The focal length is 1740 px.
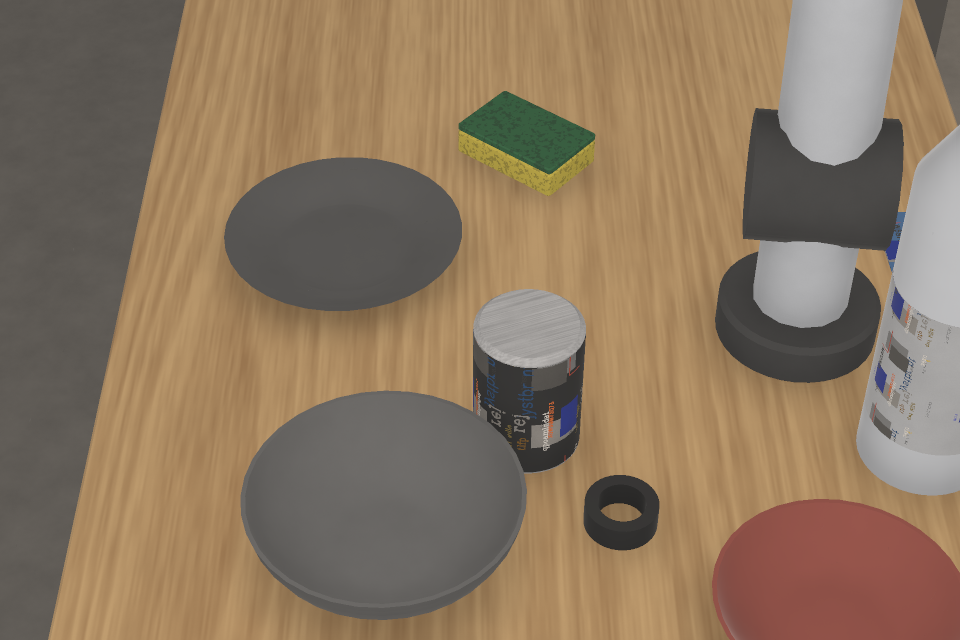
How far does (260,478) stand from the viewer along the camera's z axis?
1125 millimetres

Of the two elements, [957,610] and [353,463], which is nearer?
[957,610]

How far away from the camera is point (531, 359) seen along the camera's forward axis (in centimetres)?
111.2

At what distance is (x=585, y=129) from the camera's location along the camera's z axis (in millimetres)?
1423

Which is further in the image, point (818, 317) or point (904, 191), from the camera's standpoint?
point (904, 191)

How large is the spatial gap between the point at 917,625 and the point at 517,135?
1.755 ft

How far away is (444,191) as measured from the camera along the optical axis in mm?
1377

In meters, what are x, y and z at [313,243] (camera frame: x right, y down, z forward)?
(-0.130, -0.060, 1.356)

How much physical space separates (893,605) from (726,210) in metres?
0.403

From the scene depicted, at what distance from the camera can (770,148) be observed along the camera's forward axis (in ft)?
3.791

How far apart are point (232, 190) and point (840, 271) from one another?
49.9cm

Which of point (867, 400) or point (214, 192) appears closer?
point (867, 400)

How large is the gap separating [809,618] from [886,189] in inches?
11.26

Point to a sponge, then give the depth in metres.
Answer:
[526,142], 1.410 metres

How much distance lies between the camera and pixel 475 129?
4.666 ft

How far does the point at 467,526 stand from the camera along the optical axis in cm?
114.1

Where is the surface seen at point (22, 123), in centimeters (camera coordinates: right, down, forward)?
(-72.7, -31.2, 276.0)

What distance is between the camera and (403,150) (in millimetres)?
1449
